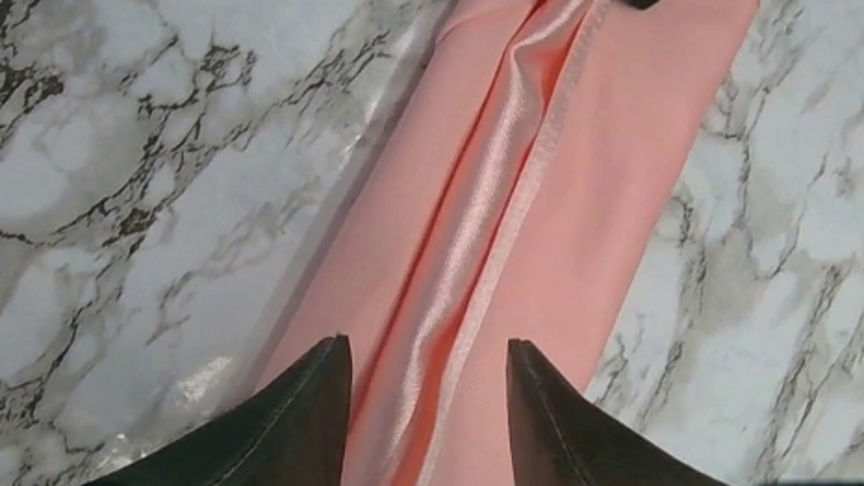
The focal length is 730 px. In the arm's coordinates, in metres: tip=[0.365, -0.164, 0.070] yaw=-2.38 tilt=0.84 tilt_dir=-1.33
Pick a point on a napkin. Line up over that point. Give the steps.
Napkin: at (581, 164)
Where the gripper would land: (353, 316)
Offset right in the picture ≈ 0.068 m
Offset up in the picture ≈ 0.037 m
Picture right, in the arm's axes = (cos(yaw), sin(yaw)) = (cos(-2.38), sin(-2.38)) = (-0.724, -0.690)
Picture up, in the arm's axes = (-sin(yaw), cos(yaw)) = (0.690, -0.724)
Move = offset right × picture right + offset up × picture up = 0.068 × (-0.724, -0.690) + 0.037 × (0.690, -0.724) = (-0.024, -0.074) m
Target = tip + move = (0.365, -0.164) + (-0.024, -0.074) = (0.341, -0.238) m
Distance to move = √((-0.024)² + (-0.074)²) = 0.078 m
Lined up before the move (within 0.02 m)? 0.078 ≥ 0.02, so no
